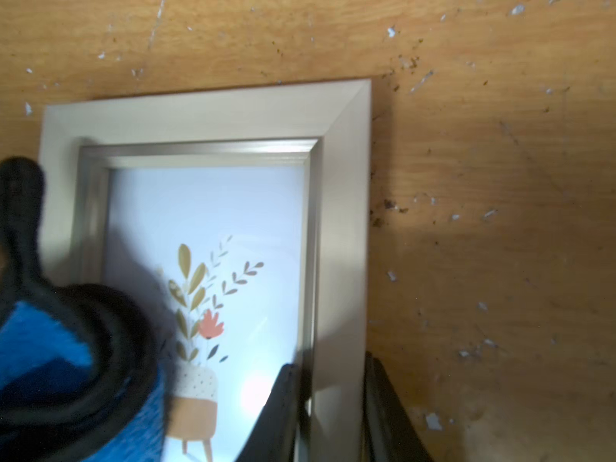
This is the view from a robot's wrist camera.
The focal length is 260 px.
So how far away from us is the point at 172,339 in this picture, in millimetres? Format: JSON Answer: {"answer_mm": 112}
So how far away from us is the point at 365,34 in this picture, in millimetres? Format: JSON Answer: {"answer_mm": 109}
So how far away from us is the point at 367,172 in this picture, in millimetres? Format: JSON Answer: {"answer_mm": 92}
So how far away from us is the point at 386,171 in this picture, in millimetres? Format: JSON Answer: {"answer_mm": 102}
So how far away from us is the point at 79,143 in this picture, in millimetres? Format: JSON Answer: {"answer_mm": 117}
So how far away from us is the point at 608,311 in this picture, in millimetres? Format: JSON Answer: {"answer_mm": 84}
